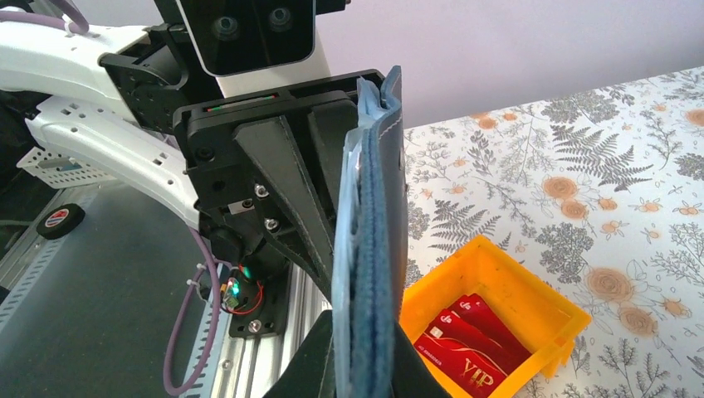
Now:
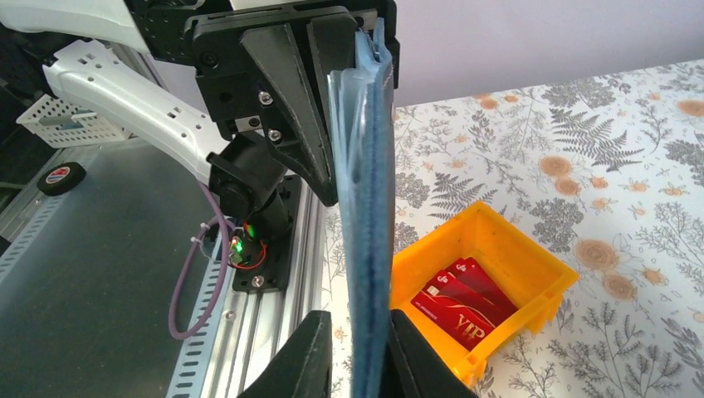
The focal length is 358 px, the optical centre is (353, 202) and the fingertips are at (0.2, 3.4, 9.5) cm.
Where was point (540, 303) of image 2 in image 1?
[551, 351]
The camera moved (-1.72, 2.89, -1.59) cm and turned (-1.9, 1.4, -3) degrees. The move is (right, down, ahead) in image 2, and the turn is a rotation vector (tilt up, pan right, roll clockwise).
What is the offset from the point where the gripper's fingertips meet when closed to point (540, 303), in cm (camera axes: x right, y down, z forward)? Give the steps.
Same point in image 1: (551, 351)
Lens distortion: small
With the camera's turn undone = (551, 351) rotated by (1.9, -1.4, 3) degrees = (530, 345)
Shift in y = 345 - 303 = 42 px
Pixels from centre = 345 - 202 = 143 px
Depth = (focal length × move down - pixels from centre × move ahead) / shift = (358 × 2.89 - 143 × (-1.59)) / 42 = (1034.62 - (-227.37)) / 42 = 1261.99 / 42 = 30.0 cm
Right of the camera ≈ 15.8 cm
Down from the camera ≈ 8.6 cm
Offset = (right, down, depth) - fingertips = (15.8, 8.6, 30.0) - (0.2, 3.4, 9.5) = (15.6, 5.2, 20.5) cm
Between the fingers? no
